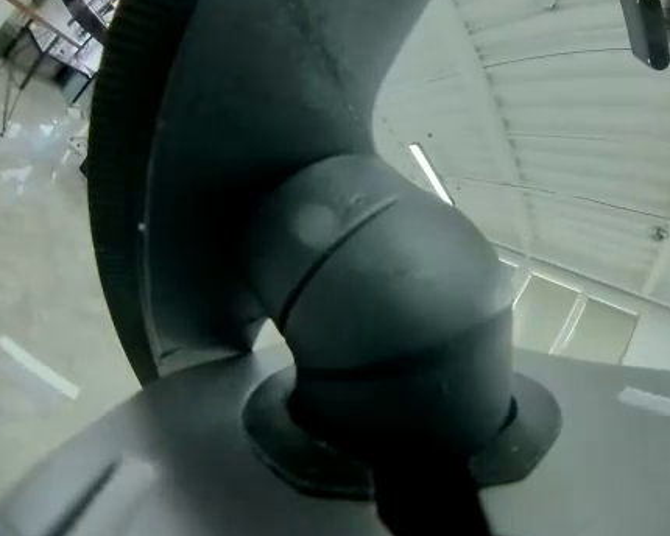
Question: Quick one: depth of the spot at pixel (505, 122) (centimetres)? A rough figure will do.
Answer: The depth is 151 cm.

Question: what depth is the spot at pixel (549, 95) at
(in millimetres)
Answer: Somewhere near 958 mm.

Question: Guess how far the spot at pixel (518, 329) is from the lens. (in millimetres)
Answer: Its depth is about 2983 mm.

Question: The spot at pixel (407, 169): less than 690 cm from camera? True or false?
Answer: True

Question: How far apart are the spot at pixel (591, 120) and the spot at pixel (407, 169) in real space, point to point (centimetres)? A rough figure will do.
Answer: Somewhere around 326 cm.

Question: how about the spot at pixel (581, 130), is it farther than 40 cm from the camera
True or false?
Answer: True

